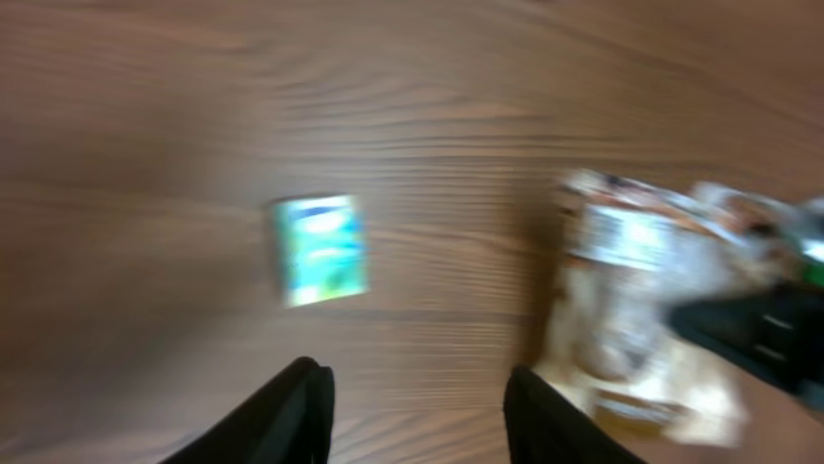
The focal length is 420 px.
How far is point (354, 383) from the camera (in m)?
0.343
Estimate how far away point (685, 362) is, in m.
0.328
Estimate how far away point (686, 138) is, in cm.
47.5
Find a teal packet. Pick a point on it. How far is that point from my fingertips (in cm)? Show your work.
Where the fingertips would meet: pixel (410, 381), depth ≈ 9.5 cm
Teal packet: pixel (318, 224), depth ≈ 29.6 cm
Ahead = object depth − fingertip depth = 29.6 − 9.5 = 20.1 cm
Right of the fingertips ≈ -6.7 cm
Down from the fingertips ≈ -3.9 cm
Straight-line distance = √(ahead² + right² + down²) = √(20.1² + (-6.7)² + (-3.9)²) = 21.5 cm
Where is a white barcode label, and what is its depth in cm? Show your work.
Location: (625, 233)
Opposite edges: (580, 230), (668, 244)
Span in pixels = √((668 − 580)² + (244 − 230)²) = 89 px
Real span ≈ 6.3 cm
Distance = focal length × real span ÷ span in pixels = 420 × 6.3 ÷ 89 = 29.7 cm
